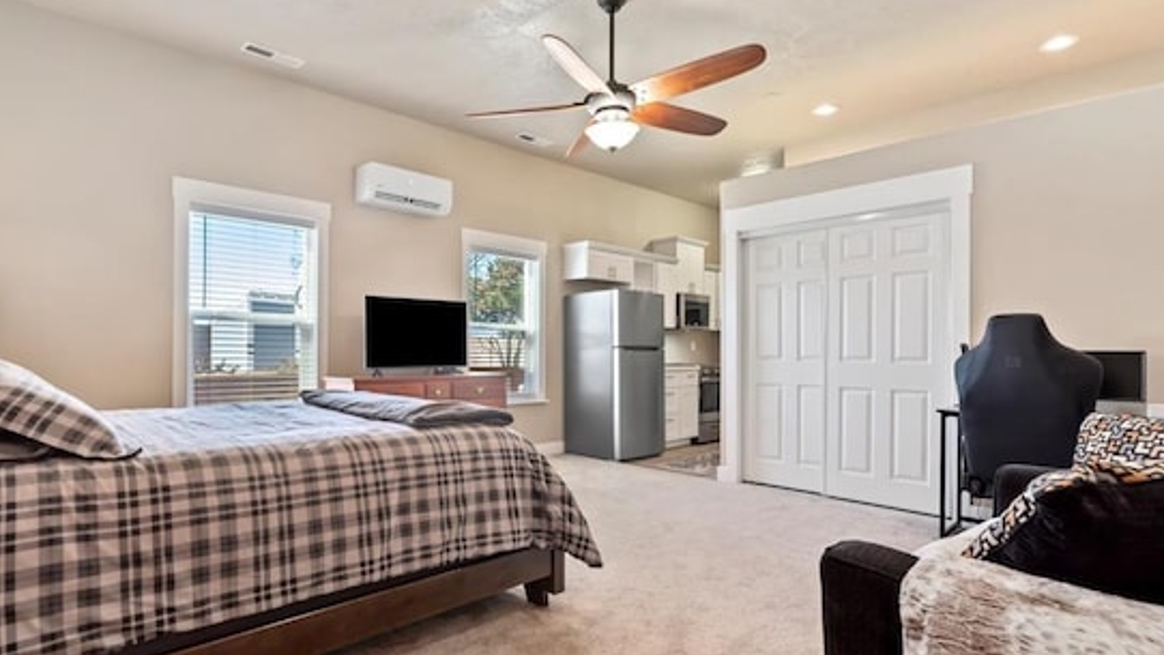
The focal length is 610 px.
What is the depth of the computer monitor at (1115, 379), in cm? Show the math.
Endpoints: (1085, 353), (1146, 353)
Physical size ~ 30.0 cm
Size in pixels = 1146 - 1085 = 61 px
Distance from the camera = focal length * physical size / size in pixels = 610 * 30.0 / 61 = 300.0 cm
